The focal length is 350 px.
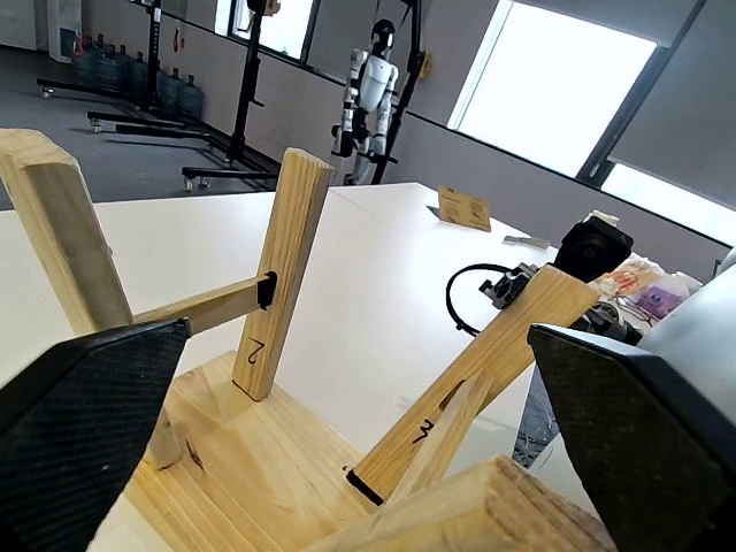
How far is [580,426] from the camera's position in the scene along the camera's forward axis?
0.249ft

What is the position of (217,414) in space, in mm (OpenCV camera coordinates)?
(-126, 96, 295)

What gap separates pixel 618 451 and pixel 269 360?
0.868 feet

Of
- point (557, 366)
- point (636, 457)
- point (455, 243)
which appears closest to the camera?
point (636, 457)

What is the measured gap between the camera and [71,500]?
61 millimetres

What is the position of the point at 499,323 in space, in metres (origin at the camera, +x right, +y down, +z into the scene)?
(0.086, 0.015, 0.228)

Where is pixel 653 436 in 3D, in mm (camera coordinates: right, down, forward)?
(48, 23, 59)

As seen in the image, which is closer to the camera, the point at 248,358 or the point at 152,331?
the point at 152,331

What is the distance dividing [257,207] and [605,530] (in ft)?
2.43

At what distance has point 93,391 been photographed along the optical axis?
0.213ft

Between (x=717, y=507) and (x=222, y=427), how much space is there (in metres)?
0.30

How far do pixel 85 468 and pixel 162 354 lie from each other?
2.8 centimetres

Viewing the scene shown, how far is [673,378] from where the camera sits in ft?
0.20

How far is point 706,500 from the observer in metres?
0.05

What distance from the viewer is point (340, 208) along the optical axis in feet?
2.89

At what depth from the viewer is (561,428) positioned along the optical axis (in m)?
0.08

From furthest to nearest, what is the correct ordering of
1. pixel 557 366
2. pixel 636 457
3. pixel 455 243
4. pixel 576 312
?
pixel 455 243
pixel 576 312
pixel 557 366
pixel 636 457

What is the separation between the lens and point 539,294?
0.21 meters

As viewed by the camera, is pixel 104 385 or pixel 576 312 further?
pixel 576 312

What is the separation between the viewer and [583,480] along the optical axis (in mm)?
75

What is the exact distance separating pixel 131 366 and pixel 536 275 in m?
0.21
